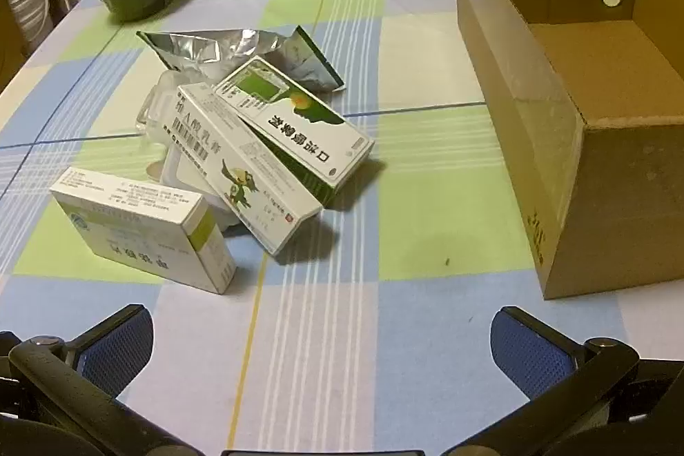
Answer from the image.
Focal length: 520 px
<question>Pushing the green-and-white medicine box at x=152, y=228 leftward: does that bring it nearer the image centre?
(A) yes (B) no</question>
<answer>(B) no</answer>
<question>Which side edge of the image is the long white printed box at x=233, y=159 close to, left or right?
(A) left (B) right</question>
<answer>(A) left</answer>
<question>Sorting the image centre and the green-and-white medicine box at x=152, y=228 by x descending, which comes first, the centre or the object?
(A) the centre (B) the object</question>
<answer>(A) the centre</answer>
